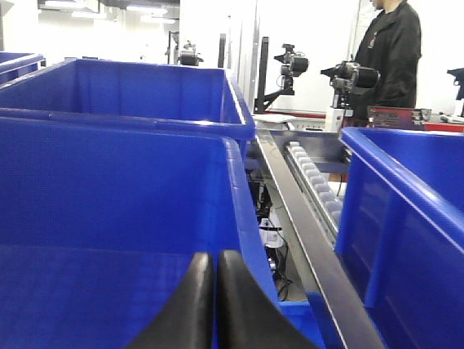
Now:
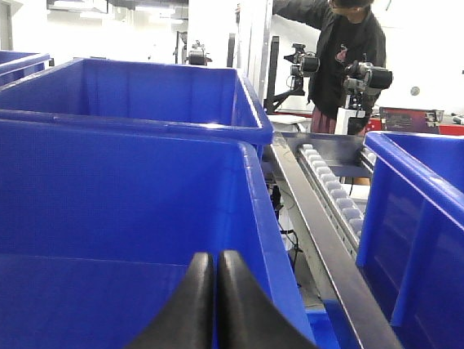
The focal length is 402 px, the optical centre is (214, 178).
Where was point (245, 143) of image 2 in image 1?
[229, 138]
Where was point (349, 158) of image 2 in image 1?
[334, 155]
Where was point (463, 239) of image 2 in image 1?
[424, 223]
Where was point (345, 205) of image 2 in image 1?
[328, 198]
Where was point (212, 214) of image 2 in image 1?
[199, 205]
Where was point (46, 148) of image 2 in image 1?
[42, 144]
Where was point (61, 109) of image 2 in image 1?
[55, 108]
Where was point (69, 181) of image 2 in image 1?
[64, 175]
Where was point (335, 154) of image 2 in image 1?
[321, 151]
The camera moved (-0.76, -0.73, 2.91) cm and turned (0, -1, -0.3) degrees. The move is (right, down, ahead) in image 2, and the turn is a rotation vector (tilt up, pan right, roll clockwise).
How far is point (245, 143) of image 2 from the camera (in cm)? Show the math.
Match in image 1: (229, 138)
Lens distortion: small
With the camera's turn undone = (229, 138) rotated by (0, 1, 0.3) degrees = (236, 138)
Parallax in x = 236 - 245 = -9 px, too small to triangulate
Depth by eye ≈ 42.3 cm
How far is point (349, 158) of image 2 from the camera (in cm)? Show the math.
Match in image 1: (334, 155)
Lens distortion: small
With the camera's turn undone = (334, 155) rotated by (0, 1, 0.3) degrees = (342, 156)
Parallax in x = 342 - 349 = -7 px, too small to triangulate
Depth by eye ≈ 101.3 cm
